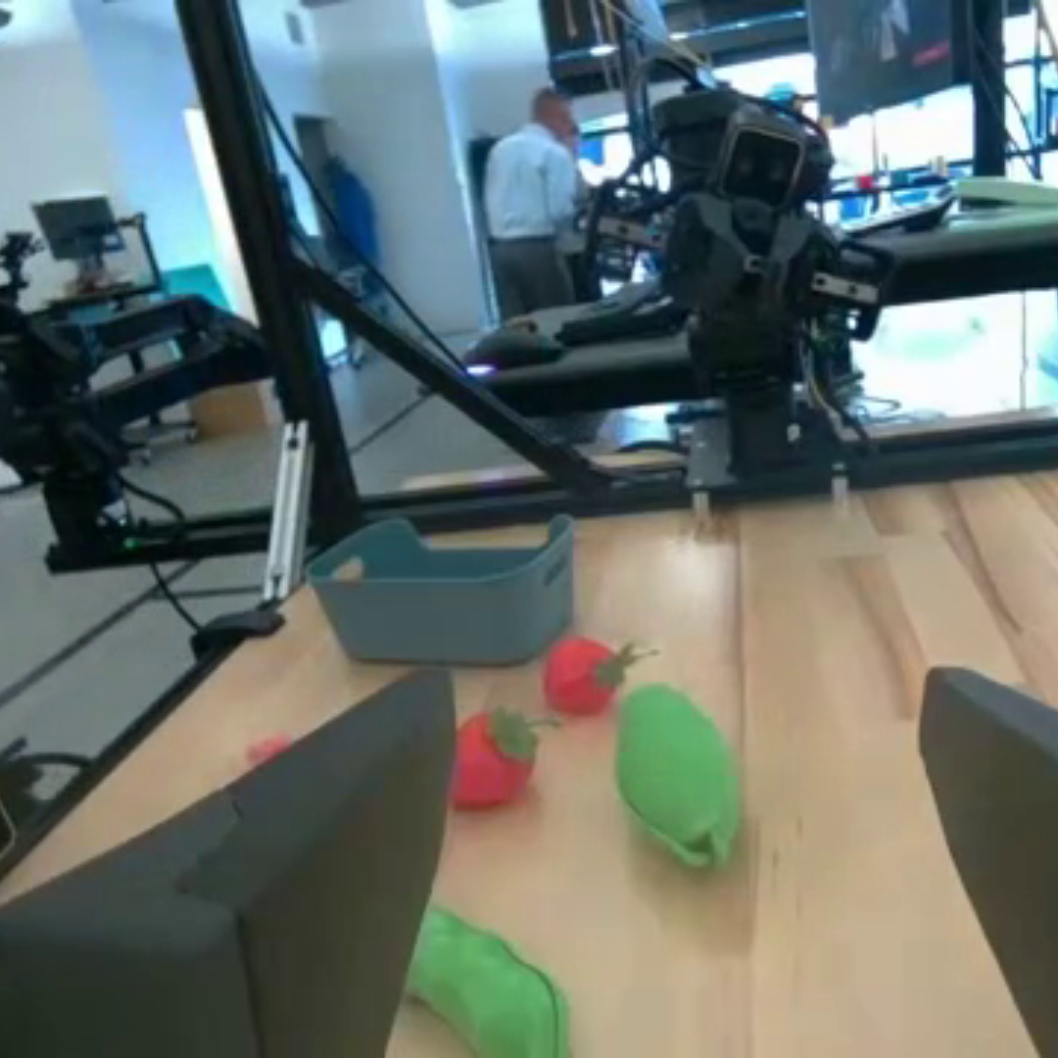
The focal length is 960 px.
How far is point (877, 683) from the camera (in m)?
0.472
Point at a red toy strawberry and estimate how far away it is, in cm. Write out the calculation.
Position in the image: (583, 671)
Opposite edges: (545, 675), (624, 675)
Apparent span = 624 - 545 = 79 px
True span ≈ 4.2 cm
Depth = focal length · true span / apparent span = 960 · 4.2 / 79 = 51.0 cm
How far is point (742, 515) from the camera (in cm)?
72.7
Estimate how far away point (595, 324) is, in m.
1.183
